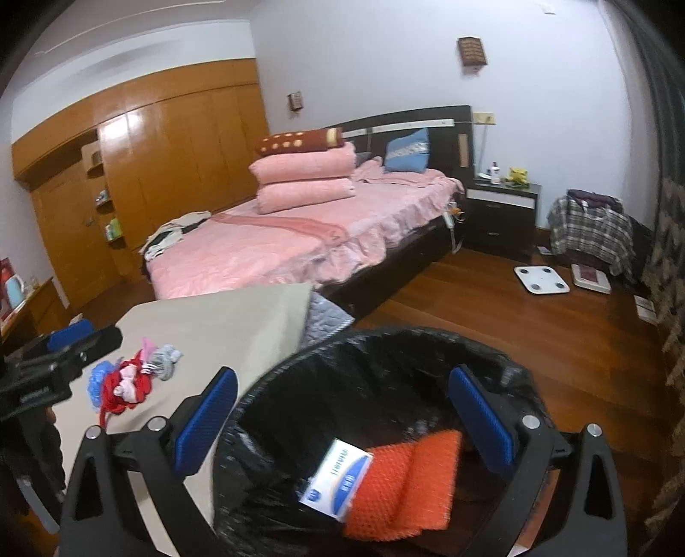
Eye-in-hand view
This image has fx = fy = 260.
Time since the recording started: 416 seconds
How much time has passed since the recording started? 416 seconds
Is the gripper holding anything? No, the gripper's jaws are open and not holding anything.
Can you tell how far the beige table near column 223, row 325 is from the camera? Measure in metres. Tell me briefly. 0.467m.
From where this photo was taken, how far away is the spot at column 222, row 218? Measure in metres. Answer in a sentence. I'd estimate 1.758m.
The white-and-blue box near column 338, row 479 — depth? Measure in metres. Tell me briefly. 0.269m or so.
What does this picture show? It shows a bedroom with a bed and wooden cupboards, seen from a gripper above a container lined with a black bag.
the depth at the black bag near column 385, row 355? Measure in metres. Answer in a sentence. It's 0.349m away.
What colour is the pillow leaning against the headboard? Blue
